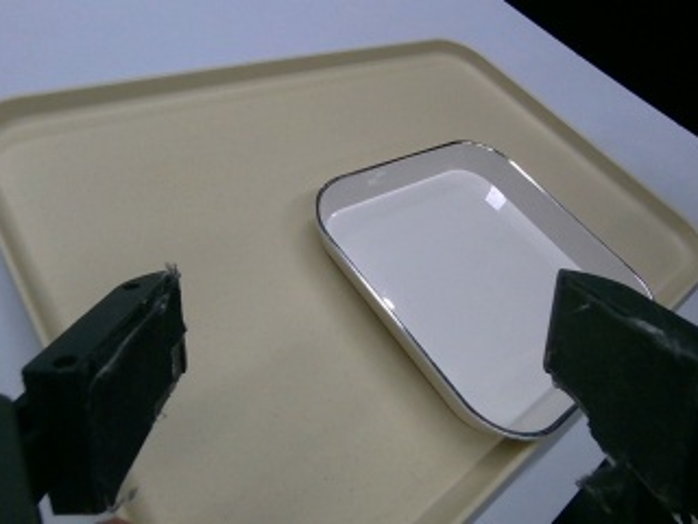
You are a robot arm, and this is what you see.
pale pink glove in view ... Nope
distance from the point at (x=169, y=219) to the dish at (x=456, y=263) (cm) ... 15.3
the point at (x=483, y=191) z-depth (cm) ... 31.4
